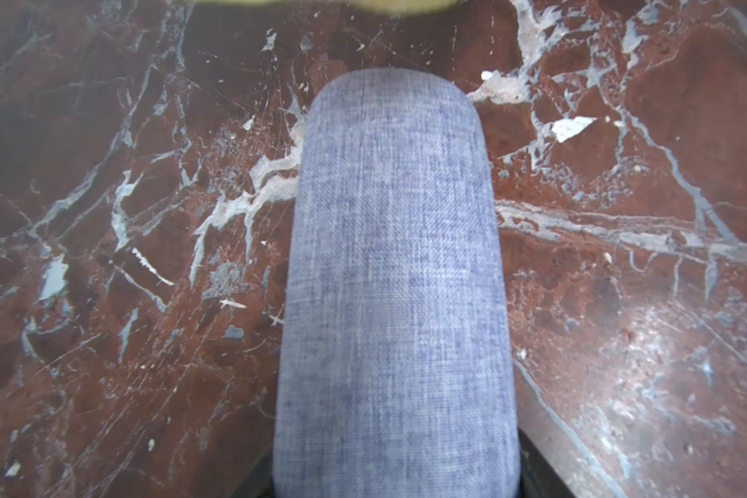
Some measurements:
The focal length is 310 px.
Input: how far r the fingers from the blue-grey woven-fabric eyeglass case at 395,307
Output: The gap is 4.7 cm.
